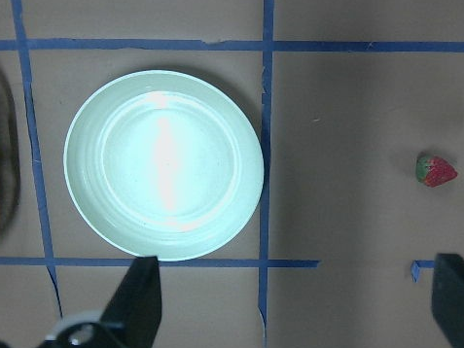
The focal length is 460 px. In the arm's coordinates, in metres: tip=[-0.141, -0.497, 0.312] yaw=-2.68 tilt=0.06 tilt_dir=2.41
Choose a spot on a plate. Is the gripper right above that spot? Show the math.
Plate: pixel (162, 158)
Spot straight below the gripper: (274, 116)
Error right in the image ~ -0.115 m
Error up in the image ~ -0.040 m
Image right, in the arm's axes = (cos(yaw), sin(yaw)) = (cos(-2.68), sin(-2.68)) = (-0.895, -0.445)
Image up, in the arm's axes = (-sin(yaw), cos(yaw)) = (0.445, -0.895)
Move = error right * image right + error up * image up = -0.115 * (-0.895, -0.445) + (-0.040) * (0.445, -0.895) = (0.085, 0.087) m
New position = tip + move = (-0.141, -0.497) + (0.085, 0.087) = (-0.056, -0.410) m
Distance to move = sqrt(0.085**2 + 0.087**2) = 0.122 m
Lined up (within 0.02 m)? 0.122 >= 0.02, so no
